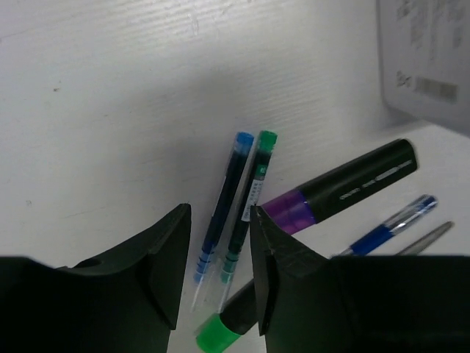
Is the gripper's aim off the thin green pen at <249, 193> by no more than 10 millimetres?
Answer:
No.
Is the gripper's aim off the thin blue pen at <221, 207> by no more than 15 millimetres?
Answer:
No.
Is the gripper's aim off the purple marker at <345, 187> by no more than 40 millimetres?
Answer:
No.
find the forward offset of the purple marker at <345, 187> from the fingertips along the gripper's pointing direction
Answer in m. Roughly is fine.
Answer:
0.03 metres.
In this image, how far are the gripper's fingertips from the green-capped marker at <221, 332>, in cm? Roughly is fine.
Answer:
12 centimetres.
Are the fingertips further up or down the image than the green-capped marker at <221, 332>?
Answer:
Up.
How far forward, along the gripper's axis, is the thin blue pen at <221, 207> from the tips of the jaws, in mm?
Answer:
23 millimetres.
